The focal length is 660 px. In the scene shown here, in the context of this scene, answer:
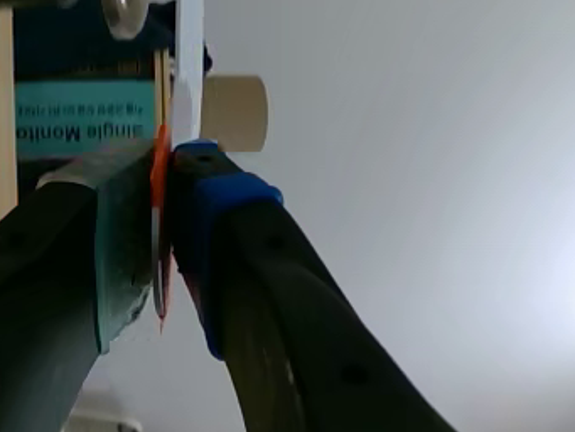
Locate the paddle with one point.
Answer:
[189, 34]

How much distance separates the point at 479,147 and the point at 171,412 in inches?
52.95

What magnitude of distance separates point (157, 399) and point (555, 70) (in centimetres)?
148.5

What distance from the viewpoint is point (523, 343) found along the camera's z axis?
6.123ft

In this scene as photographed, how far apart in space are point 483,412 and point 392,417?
229.3 cm

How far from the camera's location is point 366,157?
130.3 cm

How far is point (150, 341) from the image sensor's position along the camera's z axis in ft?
5.939

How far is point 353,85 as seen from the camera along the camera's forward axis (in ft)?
3.837

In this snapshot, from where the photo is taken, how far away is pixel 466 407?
2.173 m

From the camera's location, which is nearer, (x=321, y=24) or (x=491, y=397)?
(x=321, y=24)

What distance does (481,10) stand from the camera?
107.7 centimetres

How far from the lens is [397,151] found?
1295 millimetres

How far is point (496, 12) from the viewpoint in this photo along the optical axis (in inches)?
42.49

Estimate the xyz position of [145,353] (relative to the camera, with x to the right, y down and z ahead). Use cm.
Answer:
(-39.6, 38.0, 185.6)

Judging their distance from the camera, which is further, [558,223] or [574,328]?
[574,328]

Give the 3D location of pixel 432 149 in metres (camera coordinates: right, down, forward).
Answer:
(0.277, -0.131, 1.296)

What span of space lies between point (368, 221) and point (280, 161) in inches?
10.64
